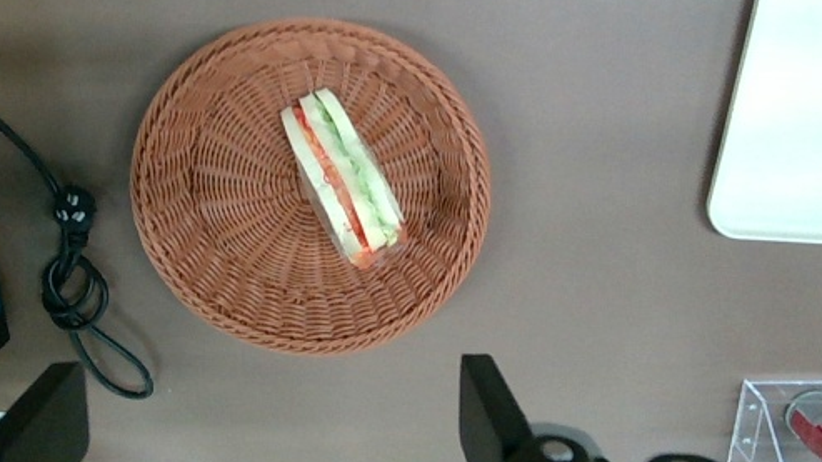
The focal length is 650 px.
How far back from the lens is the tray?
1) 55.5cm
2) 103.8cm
1
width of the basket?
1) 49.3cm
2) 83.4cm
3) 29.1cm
3
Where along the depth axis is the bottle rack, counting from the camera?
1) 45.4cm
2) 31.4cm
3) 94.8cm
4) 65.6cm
4
